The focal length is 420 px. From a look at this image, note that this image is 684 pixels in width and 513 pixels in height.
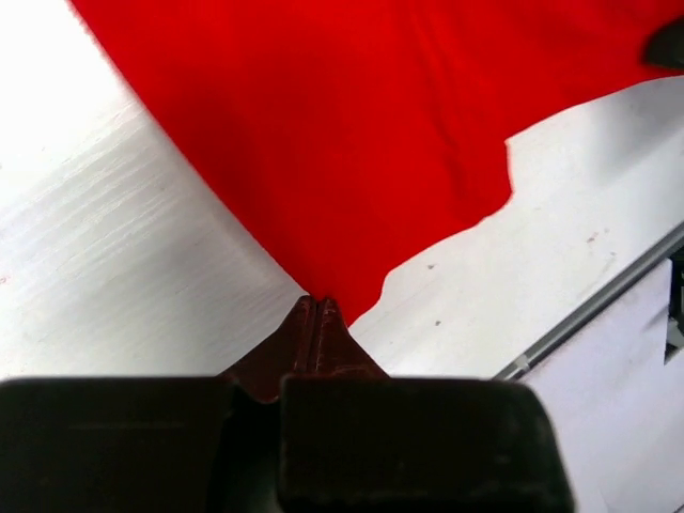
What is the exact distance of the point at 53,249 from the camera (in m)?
0.135

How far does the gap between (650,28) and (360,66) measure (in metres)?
0.120

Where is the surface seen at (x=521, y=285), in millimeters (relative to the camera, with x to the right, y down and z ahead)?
(105, 14, 235)

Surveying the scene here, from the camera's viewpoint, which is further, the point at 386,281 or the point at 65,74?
the point at 386,281

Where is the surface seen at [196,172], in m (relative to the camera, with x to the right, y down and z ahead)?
(-0.047, -0.030, 0.144)

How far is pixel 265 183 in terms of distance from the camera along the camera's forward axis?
6.00 inches

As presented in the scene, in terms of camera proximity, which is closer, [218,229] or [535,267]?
[218,229]

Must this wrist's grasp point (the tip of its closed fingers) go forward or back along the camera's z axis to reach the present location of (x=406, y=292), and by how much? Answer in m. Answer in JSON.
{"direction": "forward", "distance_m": 0.053}

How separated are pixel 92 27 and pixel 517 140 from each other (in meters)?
0.174

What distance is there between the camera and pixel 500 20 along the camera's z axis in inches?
6.44

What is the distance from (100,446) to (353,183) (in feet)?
0.473

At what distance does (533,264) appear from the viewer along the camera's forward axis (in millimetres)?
233

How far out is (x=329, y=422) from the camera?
1.29 inches

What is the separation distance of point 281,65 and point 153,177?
5.7 cm

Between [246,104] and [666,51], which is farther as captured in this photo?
[666,51]

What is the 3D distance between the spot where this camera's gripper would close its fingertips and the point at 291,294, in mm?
31

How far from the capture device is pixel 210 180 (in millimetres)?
144

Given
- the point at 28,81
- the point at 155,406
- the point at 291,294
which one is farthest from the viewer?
the point at 291,294

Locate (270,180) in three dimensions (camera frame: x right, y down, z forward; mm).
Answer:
(-23, -29, 153)

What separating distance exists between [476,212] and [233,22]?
0.426 ft

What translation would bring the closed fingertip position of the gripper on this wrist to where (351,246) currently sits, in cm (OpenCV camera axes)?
(1.3, -2.3, 2.7)

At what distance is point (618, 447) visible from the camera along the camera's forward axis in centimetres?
36.6

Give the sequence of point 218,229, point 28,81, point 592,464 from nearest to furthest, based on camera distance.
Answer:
point 28,81, point 218,229, point 592,464

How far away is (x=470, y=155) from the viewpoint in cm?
18.3

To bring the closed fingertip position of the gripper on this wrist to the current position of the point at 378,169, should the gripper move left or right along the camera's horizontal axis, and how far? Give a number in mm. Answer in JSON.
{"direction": "right", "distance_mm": 23}

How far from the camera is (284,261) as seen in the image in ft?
0.549
